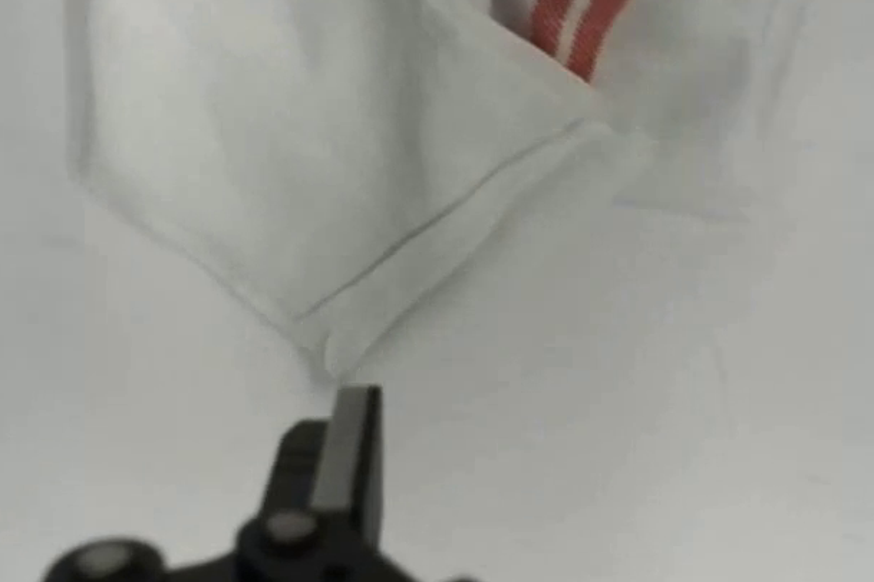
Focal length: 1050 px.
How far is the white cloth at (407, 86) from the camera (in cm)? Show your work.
True size ~ 22.2 cm
Edges: (88, 86), (758, 86)
Apparent size = 758 - 88 = 670 px
Depth = focal length * true size / apparent size = 1050 * 22.2 / 670 = 34.8 cm
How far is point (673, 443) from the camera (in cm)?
41.4
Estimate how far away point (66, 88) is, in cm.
35.3
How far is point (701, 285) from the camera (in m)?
0.38
